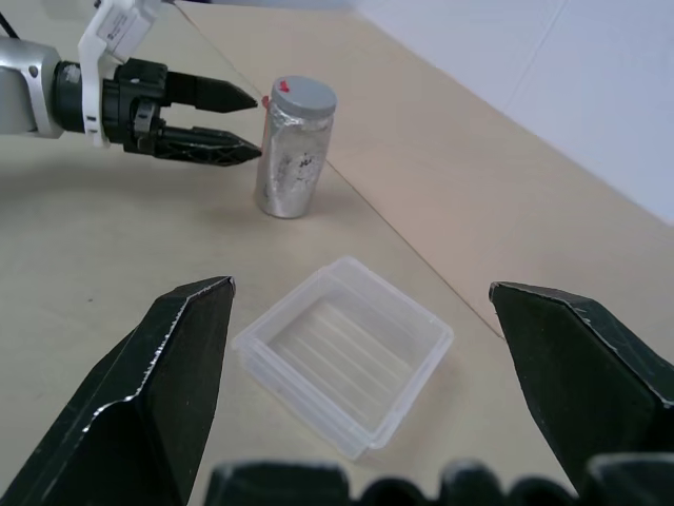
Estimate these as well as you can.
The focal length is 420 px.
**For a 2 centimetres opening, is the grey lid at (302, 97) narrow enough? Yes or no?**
No.

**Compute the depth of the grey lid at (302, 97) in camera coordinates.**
30.6 centimetres.

